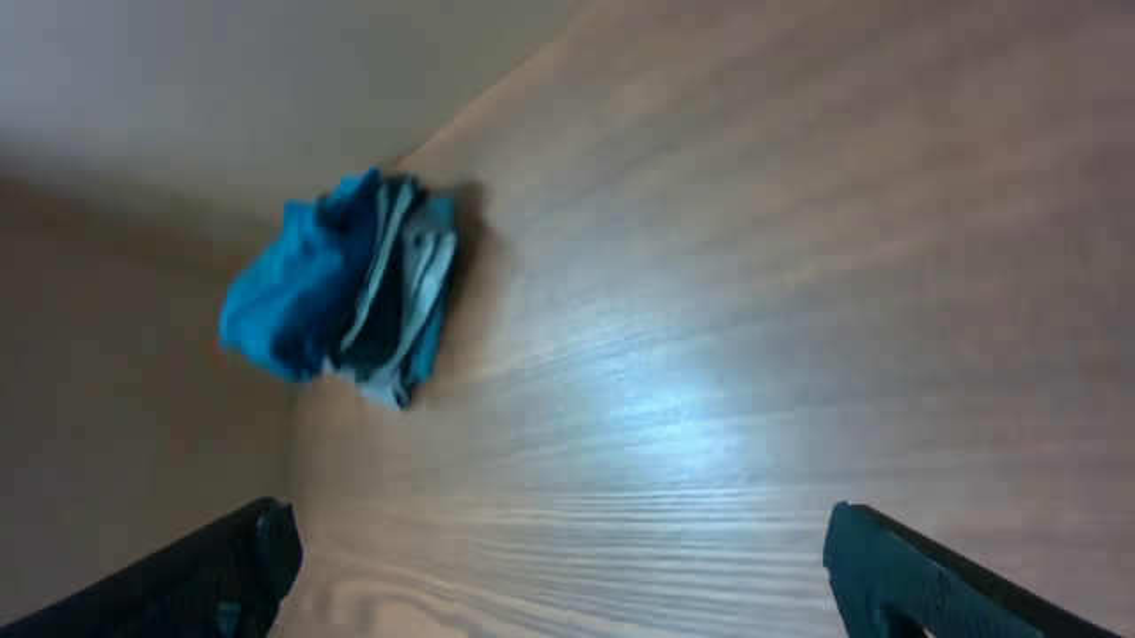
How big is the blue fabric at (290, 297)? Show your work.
True span ≈ 23.2 cm
Endpoints: (259, 364), (346, 178)
Span in the image = √((346 - 259)² + (364 - 178)²) = 205 px
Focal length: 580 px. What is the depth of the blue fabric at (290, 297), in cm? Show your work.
Depth = focal length · true span / span in the image = 580 · 23.2 / 205 = 65.6 cm
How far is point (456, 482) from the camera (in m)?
0.616
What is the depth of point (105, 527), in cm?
79.3
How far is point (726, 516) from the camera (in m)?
0.389
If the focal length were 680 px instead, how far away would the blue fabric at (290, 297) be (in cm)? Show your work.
Depth = focal length · true span / span in the image = 680 · 23.2 / 205 = 77.0 cm
